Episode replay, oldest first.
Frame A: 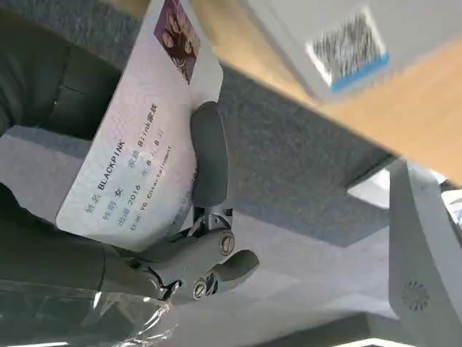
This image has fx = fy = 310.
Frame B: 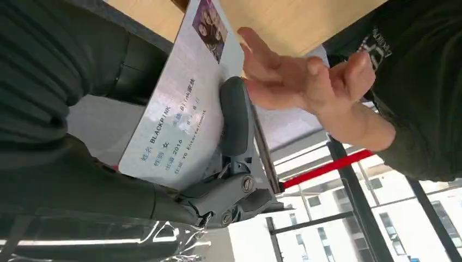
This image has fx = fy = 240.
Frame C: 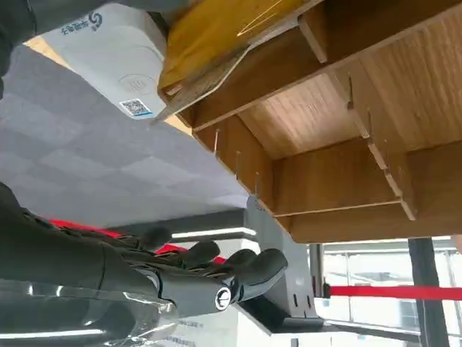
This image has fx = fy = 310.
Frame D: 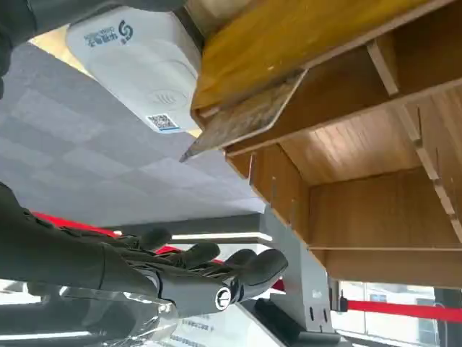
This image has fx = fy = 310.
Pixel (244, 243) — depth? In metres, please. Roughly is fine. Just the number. 3.40
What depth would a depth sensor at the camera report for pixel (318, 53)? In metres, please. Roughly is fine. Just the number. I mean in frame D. 0.13
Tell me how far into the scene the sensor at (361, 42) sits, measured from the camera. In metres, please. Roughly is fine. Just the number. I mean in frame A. 0.11
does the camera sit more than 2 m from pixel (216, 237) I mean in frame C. Yes
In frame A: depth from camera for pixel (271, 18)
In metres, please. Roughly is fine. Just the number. 0.11
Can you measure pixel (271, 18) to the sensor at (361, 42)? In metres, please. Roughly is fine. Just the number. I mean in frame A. 0.03
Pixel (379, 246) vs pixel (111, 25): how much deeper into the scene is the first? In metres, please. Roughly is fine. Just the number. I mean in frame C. 3.41
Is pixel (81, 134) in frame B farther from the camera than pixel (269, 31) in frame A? Yes
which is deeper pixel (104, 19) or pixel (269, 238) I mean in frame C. pixel (269, 238)
